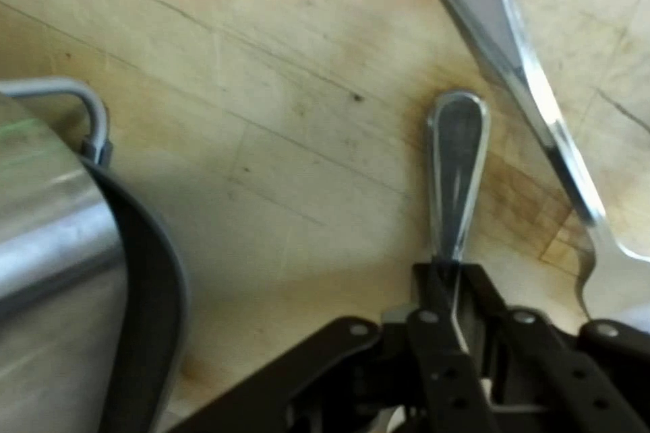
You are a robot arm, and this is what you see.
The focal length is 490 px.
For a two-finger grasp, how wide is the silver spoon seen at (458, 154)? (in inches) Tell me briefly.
Best guess: 0.6in.
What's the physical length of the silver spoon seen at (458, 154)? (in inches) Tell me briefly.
Approximately 2.1in.
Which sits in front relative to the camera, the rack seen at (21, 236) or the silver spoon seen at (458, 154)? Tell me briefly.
The rack is in front.
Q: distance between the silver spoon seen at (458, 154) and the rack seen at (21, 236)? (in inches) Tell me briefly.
That's roughly 4.6in.
